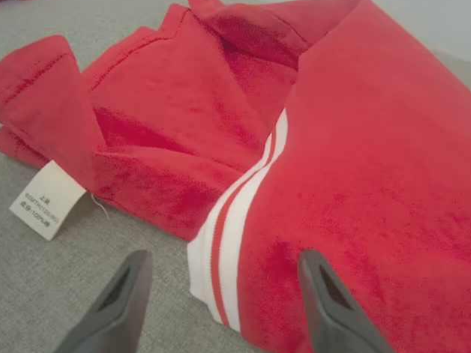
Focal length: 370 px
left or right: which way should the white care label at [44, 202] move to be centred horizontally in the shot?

right

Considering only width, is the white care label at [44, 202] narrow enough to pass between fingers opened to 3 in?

yes

